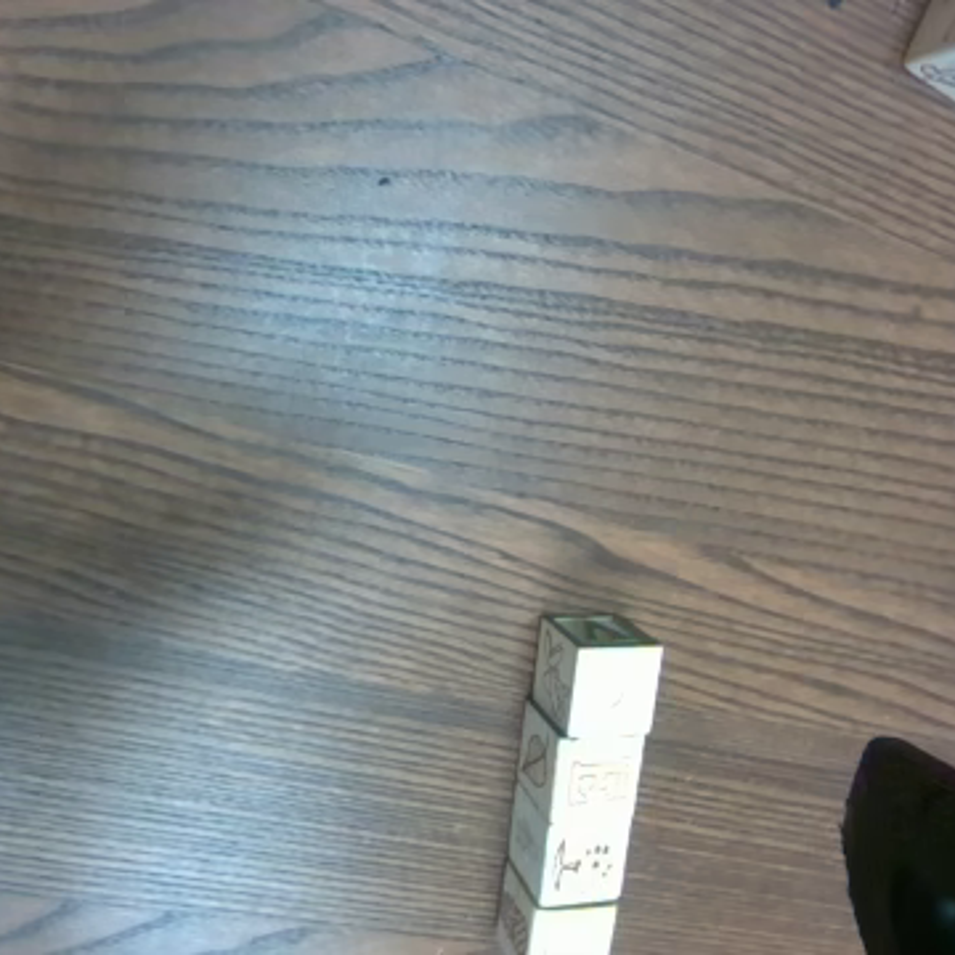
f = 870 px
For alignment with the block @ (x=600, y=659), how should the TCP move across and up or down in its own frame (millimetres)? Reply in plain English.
The in-plane displacement from the gripper axis to the block @ (x=600, y=659) amounts to 68 millimetres right and 96 millimetres down.
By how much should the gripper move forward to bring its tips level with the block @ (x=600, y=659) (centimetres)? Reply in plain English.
The forward distance from the fingertips along the approach axis to the block @ (x=600, y=659) is 14.5 centimetres.
